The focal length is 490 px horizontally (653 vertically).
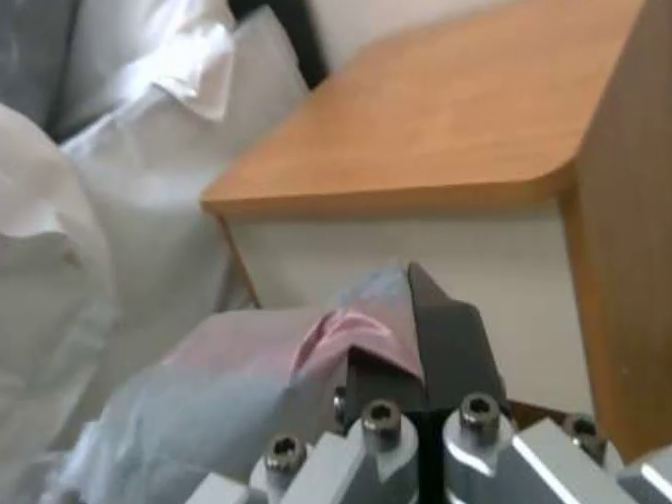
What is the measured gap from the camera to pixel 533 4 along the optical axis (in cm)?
52.0

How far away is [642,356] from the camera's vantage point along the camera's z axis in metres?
0.395

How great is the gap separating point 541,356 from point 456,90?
0.609ft

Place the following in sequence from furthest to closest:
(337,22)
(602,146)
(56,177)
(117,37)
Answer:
(337,22)
(117,37)
(56,177)
(602,146)

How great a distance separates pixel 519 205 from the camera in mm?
283

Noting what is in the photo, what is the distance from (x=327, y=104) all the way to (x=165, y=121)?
0.193 meters

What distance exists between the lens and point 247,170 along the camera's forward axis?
530 millimetres

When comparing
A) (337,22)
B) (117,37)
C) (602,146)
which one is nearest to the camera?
(602,146)

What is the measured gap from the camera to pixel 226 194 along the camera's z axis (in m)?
0.503

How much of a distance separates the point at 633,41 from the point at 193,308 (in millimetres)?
498

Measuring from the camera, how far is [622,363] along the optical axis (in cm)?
35.2

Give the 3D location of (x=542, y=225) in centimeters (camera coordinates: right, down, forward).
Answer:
(13.0, -1.2, 30.2)

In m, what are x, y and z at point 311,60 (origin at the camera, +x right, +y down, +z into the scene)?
(-0.038, -0.230, 0.792)

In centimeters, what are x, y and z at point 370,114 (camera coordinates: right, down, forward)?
(3.4, -10.2, 48.5)

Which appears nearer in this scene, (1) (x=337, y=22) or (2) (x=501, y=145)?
(2) (x=501, y=145)

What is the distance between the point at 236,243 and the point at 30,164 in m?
0.200

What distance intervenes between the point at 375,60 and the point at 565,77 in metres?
0.323

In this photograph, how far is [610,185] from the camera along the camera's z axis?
325 mm

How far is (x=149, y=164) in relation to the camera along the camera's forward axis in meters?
0.586

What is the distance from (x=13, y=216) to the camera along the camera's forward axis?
15.41 inches

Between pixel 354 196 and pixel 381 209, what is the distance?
0.96 inches

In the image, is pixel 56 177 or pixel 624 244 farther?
pixel 56 177

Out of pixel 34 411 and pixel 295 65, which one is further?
pixel 295 65
